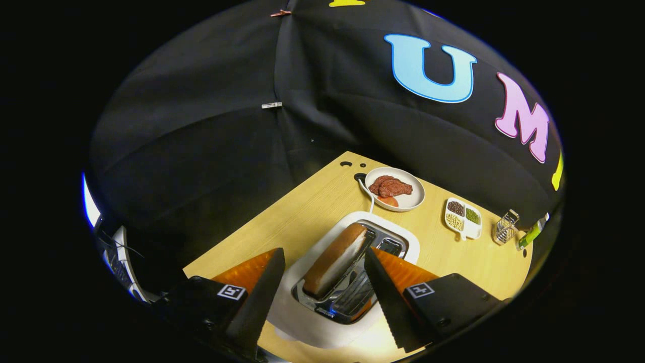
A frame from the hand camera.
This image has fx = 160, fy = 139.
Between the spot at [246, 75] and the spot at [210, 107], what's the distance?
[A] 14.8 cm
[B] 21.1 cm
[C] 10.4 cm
B
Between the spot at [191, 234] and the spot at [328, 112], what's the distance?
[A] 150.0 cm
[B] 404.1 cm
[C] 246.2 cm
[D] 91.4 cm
D
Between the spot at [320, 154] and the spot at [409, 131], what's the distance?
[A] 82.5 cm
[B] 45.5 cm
B
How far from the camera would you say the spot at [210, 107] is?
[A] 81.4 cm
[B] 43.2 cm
B
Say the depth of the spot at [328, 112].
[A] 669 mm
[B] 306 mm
A
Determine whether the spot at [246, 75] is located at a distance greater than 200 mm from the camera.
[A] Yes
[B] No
A
